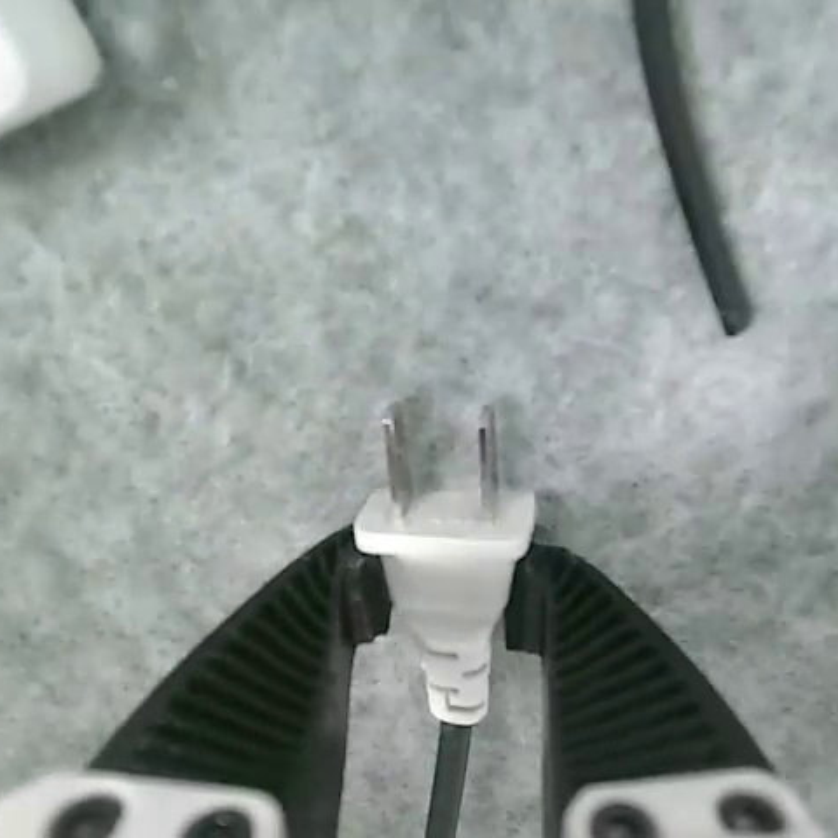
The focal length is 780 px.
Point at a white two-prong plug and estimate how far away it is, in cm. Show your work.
Position in the image: (449, 545)
Edges: (355, 536), (512, 576)
Size in pixels = √((512 − 355)² + (576 − 536)²) = 162 px
Real size ≈ 2.5 cm
Distance = focal length × real size ÷ size in pixels = 780 × 2.5 ÷ 162 = 12.0 cm
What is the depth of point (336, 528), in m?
0.13
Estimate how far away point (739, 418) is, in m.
0.12
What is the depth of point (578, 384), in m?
0.12
